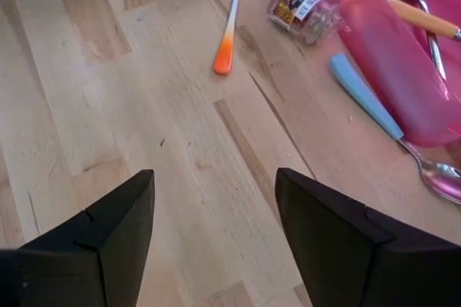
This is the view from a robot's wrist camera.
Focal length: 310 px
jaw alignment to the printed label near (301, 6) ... right 83 millimeters; up 64 millimeters
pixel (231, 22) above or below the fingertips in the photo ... above
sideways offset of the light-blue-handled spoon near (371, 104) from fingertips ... right 141 millimeters
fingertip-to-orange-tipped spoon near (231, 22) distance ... 233 millimeters
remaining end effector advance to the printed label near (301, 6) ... 193 millimeters
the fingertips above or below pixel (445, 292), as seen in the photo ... above
